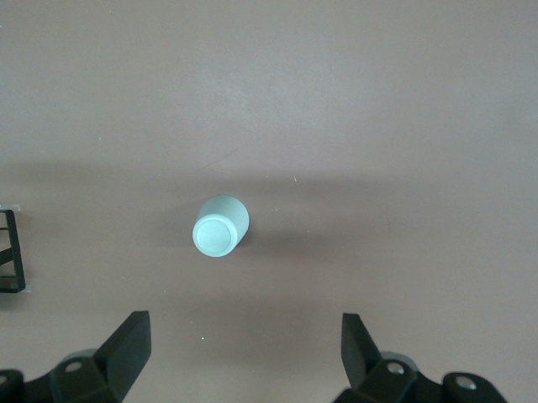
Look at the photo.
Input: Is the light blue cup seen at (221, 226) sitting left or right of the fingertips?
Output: Left
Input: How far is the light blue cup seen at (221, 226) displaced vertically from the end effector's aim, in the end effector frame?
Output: 0.004 m up
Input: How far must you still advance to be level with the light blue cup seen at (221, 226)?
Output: 0.237 m
